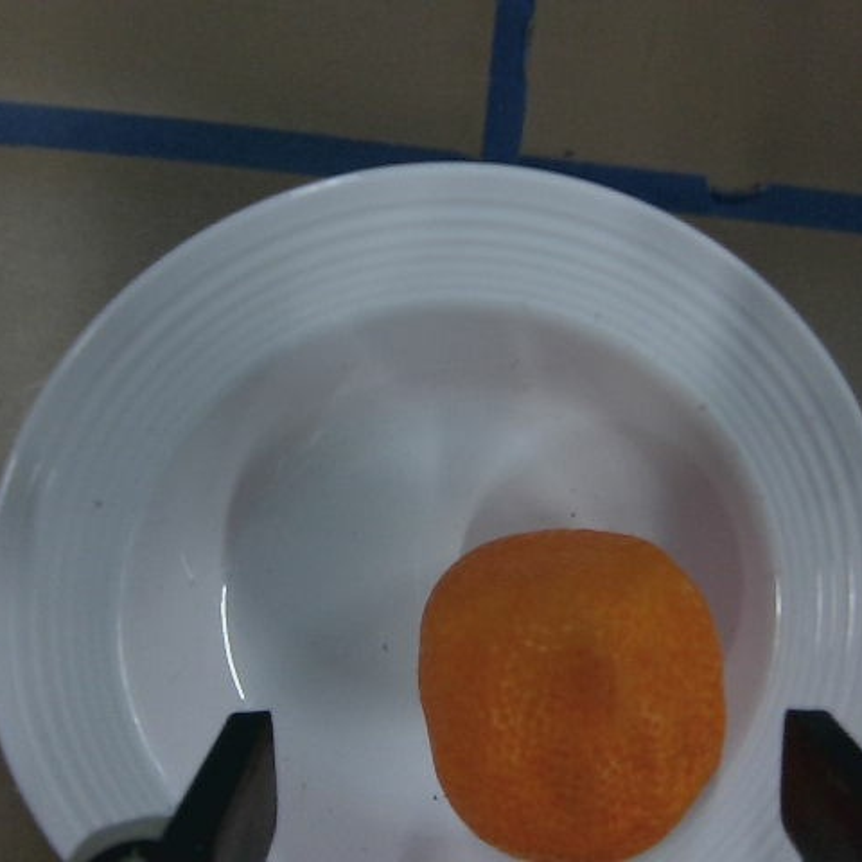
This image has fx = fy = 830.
Right now, the orange is 0.031 metres from the gripper tips.
The plate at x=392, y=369 sits 0.220 metres from the camera.
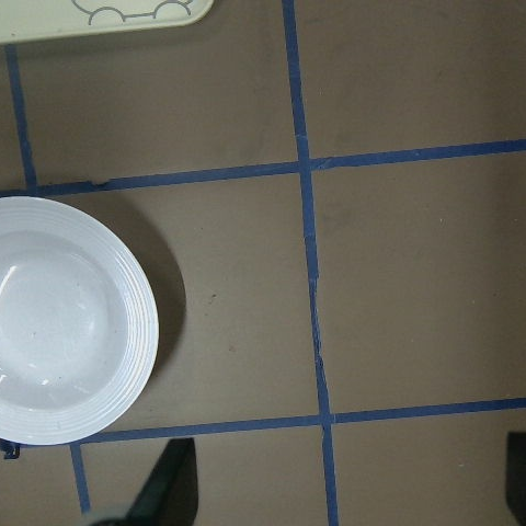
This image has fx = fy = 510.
Right now, the plate at x=58, y=328 is 0.397 metres from the gripper tips.
